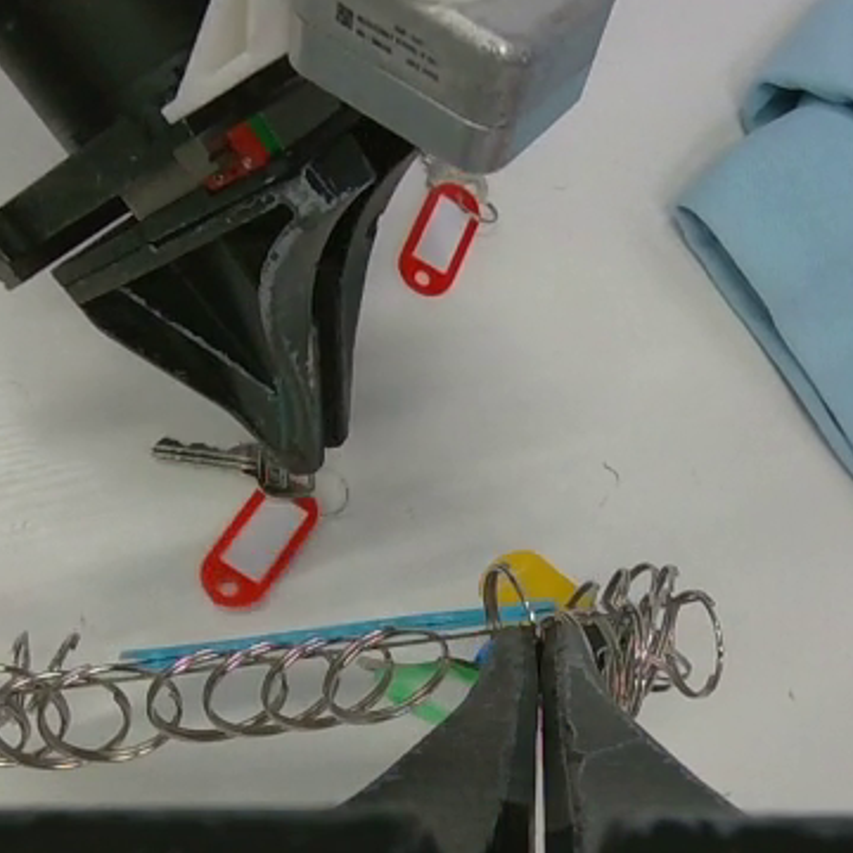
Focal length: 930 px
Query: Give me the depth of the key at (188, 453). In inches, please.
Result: 11.6 inches
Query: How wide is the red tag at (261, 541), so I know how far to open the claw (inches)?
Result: 0.9 inches
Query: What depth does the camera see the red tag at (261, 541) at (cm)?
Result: 30.2 centimetres
